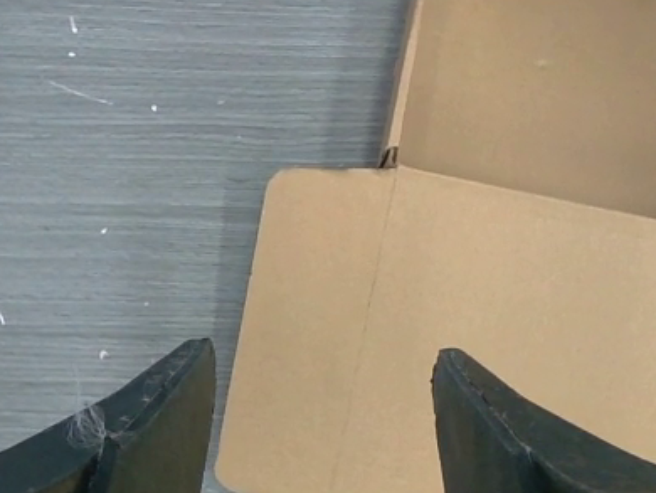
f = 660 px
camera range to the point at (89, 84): 37 cm
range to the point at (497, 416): 10 cm
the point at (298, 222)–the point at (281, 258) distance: 2 cm
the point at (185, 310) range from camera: 35 cm
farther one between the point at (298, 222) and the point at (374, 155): the point at (374, 155)
